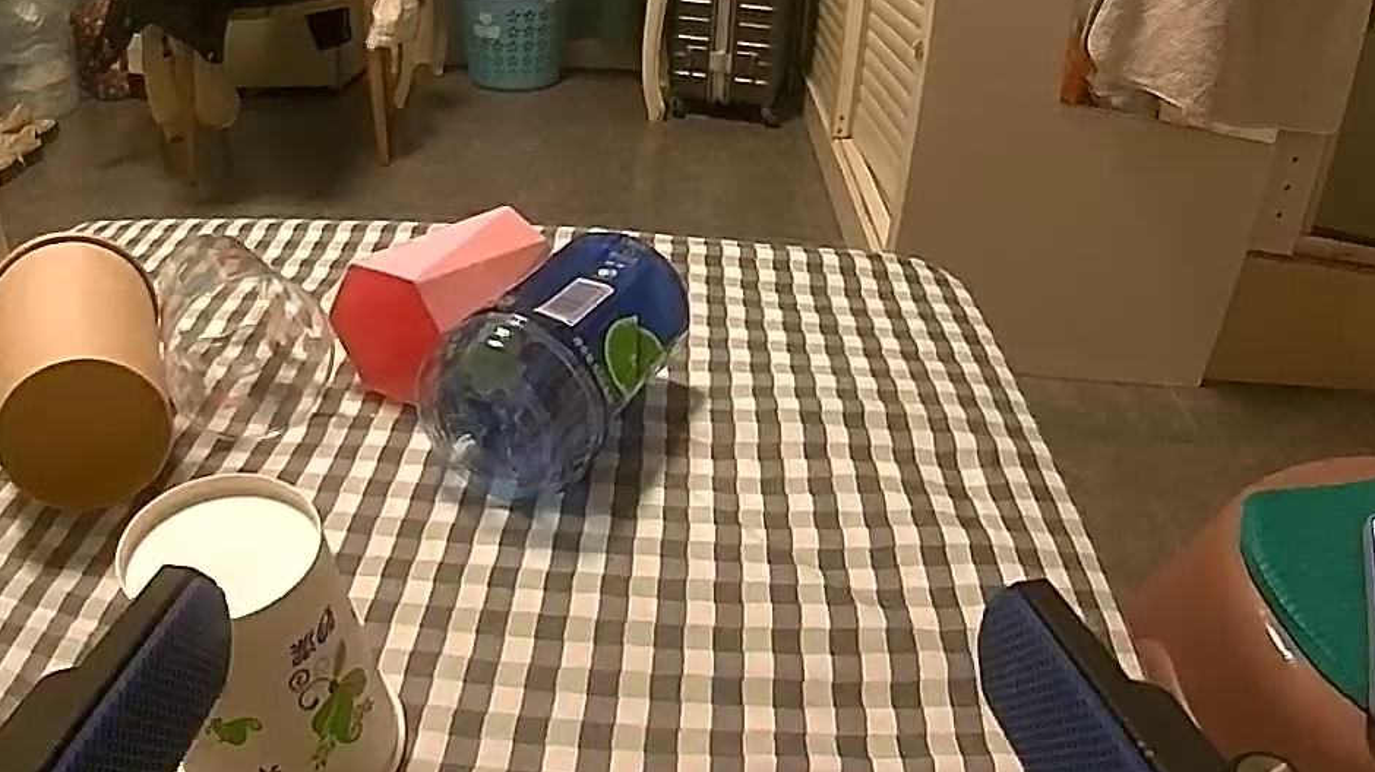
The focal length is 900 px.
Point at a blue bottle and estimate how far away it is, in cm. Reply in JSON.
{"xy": [522, 388], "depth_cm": 31.4}
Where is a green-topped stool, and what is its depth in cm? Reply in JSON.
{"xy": [1254, 619], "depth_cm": 34.1}
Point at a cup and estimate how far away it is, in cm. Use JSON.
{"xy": [303, 739], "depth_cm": 19.6}
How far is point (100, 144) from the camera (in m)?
2.18
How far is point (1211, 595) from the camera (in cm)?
38.0
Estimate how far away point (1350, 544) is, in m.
0.36
